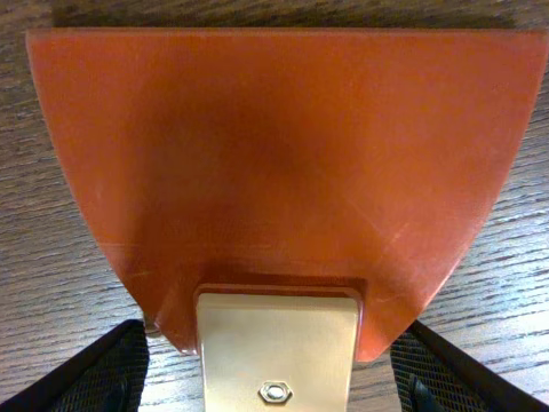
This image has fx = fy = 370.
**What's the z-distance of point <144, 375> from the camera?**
0.094 m

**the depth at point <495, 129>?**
0.071 m

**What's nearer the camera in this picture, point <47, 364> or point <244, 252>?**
point <244, 252>

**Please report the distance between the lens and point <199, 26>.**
0.075 m

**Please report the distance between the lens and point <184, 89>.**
0.070 m

